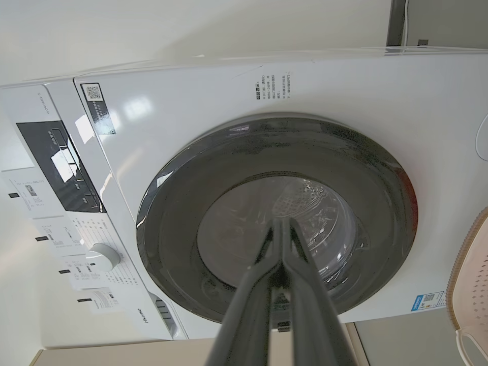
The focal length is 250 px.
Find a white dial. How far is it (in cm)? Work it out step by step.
Position in the image: (102, 254)
Edges: (92, 246), (113, 268)
Span in the image = √((113 − 92)² + (268 − 246)²) = 30 px
Real span ≈ 5.7 cm
Depth = focal length × real span ÷ span in the image = 250 × 5.7 ÷ 30 = 47.5 cm
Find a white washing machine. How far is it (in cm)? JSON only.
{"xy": [364, 141], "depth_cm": 35.1}
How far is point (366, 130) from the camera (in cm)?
38.9
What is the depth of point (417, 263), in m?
0.558
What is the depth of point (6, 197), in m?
1.027
